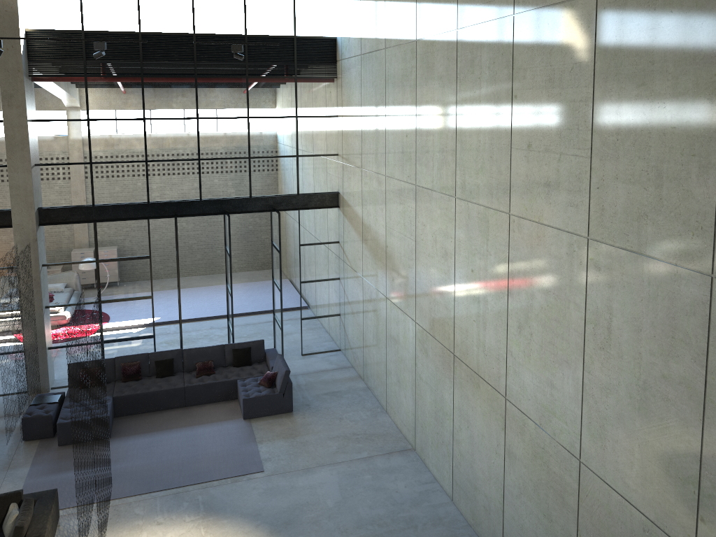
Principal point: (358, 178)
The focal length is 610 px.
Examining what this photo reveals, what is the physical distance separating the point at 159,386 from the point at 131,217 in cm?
351

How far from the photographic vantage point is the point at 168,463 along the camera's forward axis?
10.1 meters

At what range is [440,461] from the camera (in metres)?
9.42

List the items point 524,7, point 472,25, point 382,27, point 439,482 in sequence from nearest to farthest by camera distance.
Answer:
point 524,7 → point 472,25 → point 439,482 → point 382,27

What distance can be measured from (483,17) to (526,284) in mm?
3277

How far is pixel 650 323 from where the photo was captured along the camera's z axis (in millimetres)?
5173

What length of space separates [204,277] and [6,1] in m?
11.9

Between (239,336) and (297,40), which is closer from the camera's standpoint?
(297,40)

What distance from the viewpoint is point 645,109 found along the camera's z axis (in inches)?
202

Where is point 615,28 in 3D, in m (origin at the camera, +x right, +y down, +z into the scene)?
(2.27, -1.33, 5.41)

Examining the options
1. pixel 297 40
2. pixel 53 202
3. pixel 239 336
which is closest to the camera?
pixel 53 202

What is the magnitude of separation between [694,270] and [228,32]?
421 inches

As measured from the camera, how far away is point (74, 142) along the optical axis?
12.5 metres

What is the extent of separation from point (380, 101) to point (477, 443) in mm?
5956

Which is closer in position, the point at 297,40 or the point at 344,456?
the point at 344,456

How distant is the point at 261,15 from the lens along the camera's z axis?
13321 mm

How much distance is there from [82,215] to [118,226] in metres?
0.72

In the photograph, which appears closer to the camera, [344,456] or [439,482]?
[439,482]

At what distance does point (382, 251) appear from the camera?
455 inches

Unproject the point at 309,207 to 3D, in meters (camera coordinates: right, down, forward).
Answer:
(-1.12, 0.65, 14.10)

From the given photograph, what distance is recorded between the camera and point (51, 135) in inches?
485

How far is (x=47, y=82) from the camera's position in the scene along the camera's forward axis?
40.0 ft

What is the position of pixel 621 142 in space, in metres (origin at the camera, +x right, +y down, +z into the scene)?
(2.32, -0.32, 5.40)
